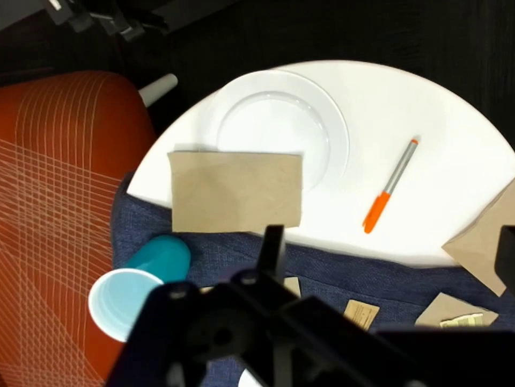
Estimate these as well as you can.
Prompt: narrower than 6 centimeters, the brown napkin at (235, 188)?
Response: No

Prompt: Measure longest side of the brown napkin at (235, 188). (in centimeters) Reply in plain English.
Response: Maybe 16.2 centimeters.

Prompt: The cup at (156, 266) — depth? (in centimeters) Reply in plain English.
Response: The camera is 45.0 centimeters from the cup at (156, 266).

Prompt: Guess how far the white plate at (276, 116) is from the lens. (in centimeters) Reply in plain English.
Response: Maybe 47.2 centimeters.

